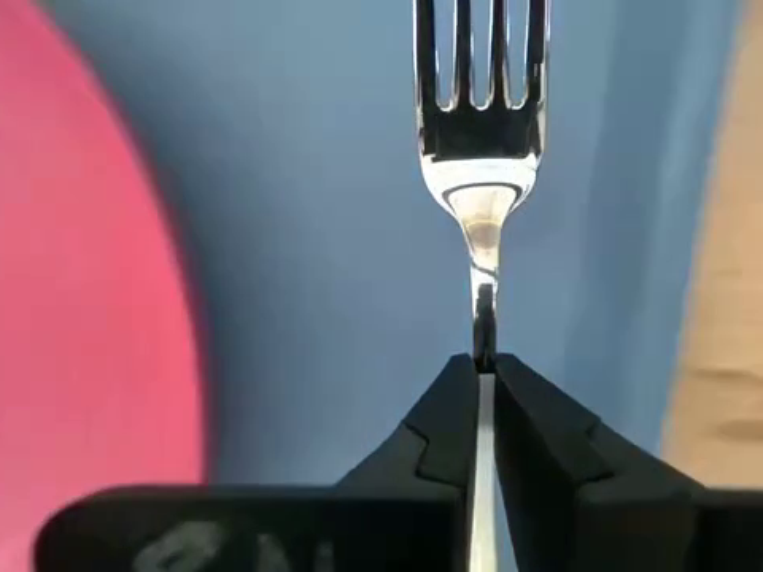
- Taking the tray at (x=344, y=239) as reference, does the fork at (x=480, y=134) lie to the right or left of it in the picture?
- Right
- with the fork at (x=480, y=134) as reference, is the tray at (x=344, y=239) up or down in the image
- Down
